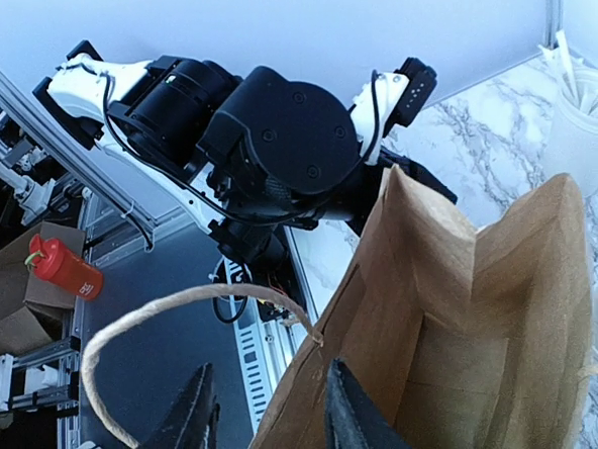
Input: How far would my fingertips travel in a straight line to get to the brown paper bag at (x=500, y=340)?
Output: 0.383 metres
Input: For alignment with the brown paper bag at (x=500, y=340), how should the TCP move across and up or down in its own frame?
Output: 0.280 metres to the right, 0.204 metres down
